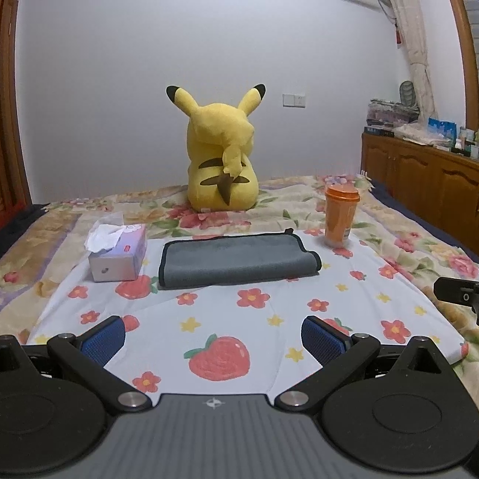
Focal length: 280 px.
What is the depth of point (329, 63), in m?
1.501
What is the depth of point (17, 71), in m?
1.251
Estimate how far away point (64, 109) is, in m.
1.473
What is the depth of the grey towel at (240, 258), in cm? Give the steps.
Actual size ≈ 29.5 cm
Edge pixels: (159, 267), (314, 251)
Apparent size = √((314 - 159)² + (267 - 251)²) = 156 px
Distance from the camera = focal length · actual size / apparent size = 280 · 29.5 / 156 = 52.9 cm
